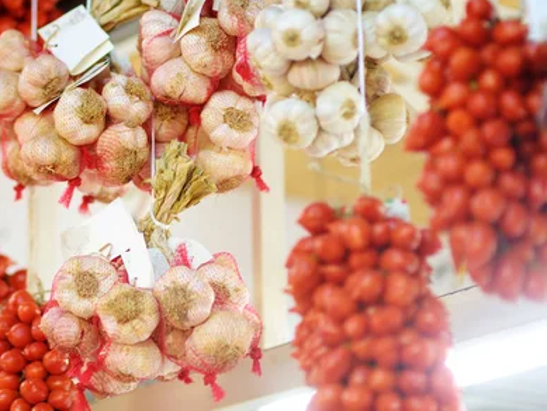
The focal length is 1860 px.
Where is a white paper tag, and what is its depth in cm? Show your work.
Location: (113, 239)
Edge pixels: (76, 225), (153, 272)
Size in pixels = √((153 − 76)² + (272 − 225)²) = 90 px
True size ≈ 8.5 cm
Distance from the camera = focal length × true size ÷ size in pixels = 1860 × 8.5 ÷ 90 = 175.7 cm
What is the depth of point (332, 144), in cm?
156.2
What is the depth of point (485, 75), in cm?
141.5
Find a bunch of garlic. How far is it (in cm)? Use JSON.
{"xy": [329, 17], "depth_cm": 156.1}
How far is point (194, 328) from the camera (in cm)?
164.4
